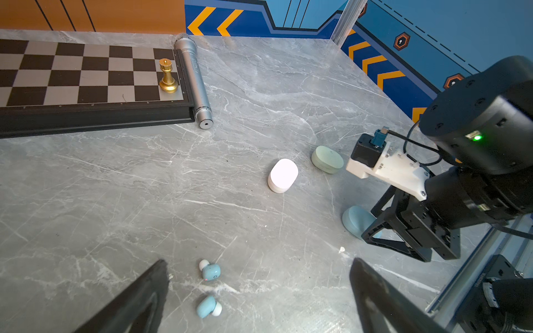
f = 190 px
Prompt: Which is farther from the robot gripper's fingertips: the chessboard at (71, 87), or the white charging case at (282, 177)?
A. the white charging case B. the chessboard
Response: B

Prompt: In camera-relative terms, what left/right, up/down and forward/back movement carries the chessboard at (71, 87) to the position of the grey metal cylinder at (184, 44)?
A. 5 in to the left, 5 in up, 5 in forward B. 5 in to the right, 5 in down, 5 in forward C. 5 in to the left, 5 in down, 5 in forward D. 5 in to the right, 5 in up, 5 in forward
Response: D

